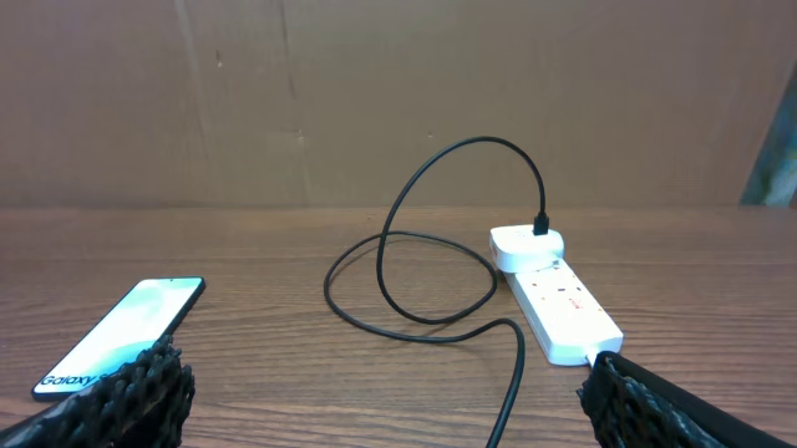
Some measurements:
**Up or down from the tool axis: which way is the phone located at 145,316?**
Down

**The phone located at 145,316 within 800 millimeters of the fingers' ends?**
Yes

